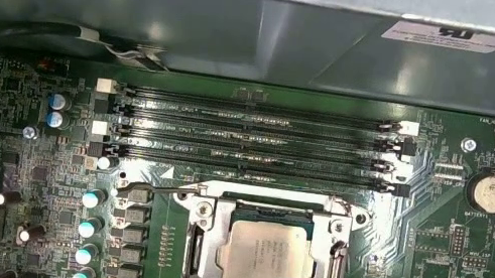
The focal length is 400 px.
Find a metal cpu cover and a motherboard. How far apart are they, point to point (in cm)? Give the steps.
Metal cpu cover: at (232, 253), depth ≈ 20.2 cm
Motherboard: at (153, 192), depth ≈ 20.8 cm
Difference across the image ≈ 5.1 cm
Depth difference = 20.8 − 20.2 = 0.6 cm
Total distance = √(difference across the image² + depth difference²) = √(5.1² + 0.6²) = 5.1 cm
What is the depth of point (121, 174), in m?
0.21
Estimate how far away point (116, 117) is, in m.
0.19
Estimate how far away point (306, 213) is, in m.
0.21
